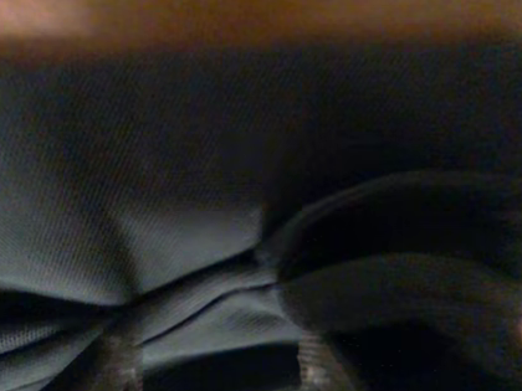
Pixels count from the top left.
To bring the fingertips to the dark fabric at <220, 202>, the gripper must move 0mm to the right, 27mm up and 20mm forward.
